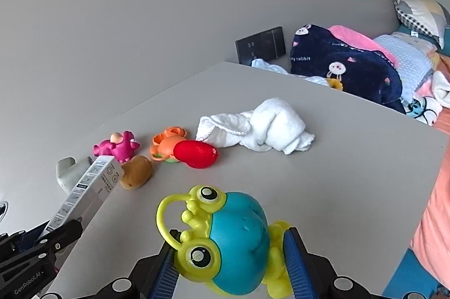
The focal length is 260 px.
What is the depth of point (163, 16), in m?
0.420
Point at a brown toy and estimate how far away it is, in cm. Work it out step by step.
Location: (137, 171)
Opposite edges: (125, 162), (146, 183)
Span in the image = sqrt((146 - 125)^2 + (183 - 162)^2) = 30 px
Actual span ≈ 3.5 cm
Depth = focal length * actual span / span in the image = 260 * 3.5 / 30 = 30.3 cm
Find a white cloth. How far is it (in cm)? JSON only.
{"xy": [267, 127], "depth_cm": 26.9}
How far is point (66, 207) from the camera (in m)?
0.208
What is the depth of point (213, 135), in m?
0.279
